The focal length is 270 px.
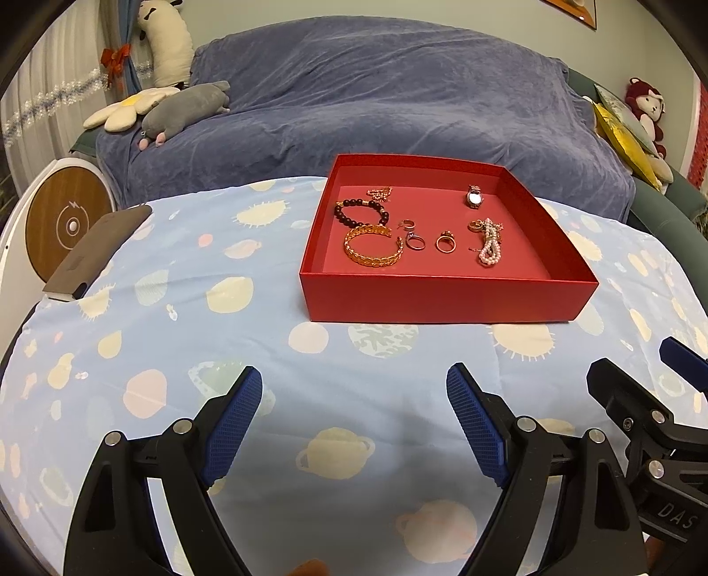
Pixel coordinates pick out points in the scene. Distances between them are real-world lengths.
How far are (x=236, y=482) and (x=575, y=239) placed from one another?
1.527ft

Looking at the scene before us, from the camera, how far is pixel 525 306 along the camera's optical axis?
7.26 inches

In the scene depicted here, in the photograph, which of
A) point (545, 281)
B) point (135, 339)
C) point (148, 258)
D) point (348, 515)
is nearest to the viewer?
point (348, 515)

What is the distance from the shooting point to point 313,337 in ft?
0.653

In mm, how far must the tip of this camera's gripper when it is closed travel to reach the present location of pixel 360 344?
64

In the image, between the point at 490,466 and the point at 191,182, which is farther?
the point at 191,182

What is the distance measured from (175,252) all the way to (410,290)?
267mm

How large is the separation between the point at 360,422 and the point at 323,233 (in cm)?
16.7

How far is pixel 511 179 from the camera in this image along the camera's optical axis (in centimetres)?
30.3

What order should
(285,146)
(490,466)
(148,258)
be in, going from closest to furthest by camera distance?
(490,466) < (148,258) < (285,146)

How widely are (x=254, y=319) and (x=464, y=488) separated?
193mm

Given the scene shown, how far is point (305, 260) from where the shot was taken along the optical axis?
18.5cm

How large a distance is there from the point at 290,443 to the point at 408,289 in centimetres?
12.3

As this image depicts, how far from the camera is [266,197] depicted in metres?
0.337

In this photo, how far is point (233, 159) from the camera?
0.721 meters

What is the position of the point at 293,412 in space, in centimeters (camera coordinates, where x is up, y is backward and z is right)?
(-7.2, -16.0, -3.9)

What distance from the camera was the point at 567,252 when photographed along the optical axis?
204 mm

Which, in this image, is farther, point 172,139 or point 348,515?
point 172,139

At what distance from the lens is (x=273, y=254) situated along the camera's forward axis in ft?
0.855

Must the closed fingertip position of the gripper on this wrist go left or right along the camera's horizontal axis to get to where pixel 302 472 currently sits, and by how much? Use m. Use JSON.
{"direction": "left", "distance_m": 0.031}

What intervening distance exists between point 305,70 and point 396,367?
124.1cm

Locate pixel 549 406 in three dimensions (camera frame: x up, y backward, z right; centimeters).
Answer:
(-7.9, -15.2, 14.1)

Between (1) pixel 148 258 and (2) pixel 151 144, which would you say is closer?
(1) pixel 148 258

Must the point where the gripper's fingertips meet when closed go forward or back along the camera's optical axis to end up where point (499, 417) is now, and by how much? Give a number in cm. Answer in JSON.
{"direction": "back", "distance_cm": 5.8}

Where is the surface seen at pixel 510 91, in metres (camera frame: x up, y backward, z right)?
(0.940, -0.831, 0.704)

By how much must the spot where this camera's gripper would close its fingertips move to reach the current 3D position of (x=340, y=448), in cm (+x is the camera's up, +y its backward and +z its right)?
(-5.4, -1.4, -0.9)

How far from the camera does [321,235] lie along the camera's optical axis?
0.779 ft
